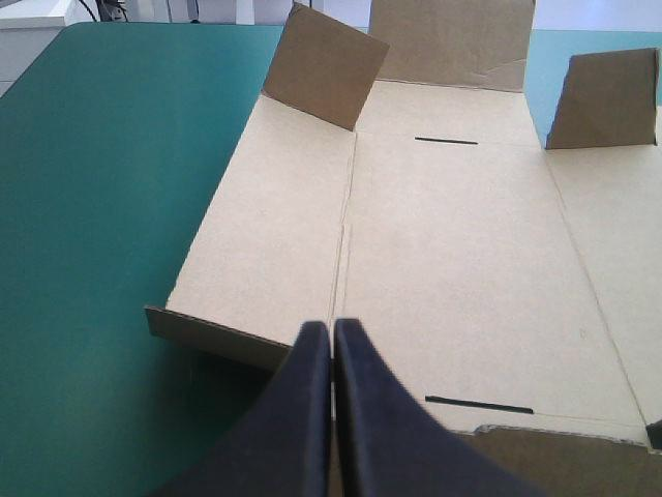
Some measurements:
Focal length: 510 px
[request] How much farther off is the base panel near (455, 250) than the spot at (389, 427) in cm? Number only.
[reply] 31.3
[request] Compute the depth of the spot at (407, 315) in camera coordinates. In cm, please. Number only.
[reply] 33.7
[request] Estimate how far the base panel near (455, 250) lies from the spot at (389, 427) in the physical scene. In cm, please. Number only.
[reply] 32.5
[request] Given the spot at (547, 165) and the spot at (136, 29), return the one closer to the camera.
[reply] spot at (547, 165)
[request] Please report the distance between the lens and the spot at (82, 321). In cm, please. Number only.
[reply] 32.7
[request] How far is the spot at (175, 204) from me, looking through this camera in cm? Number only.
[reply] 41.7
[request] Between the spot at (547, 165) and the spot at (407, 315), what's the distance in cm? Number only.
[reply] 23.6
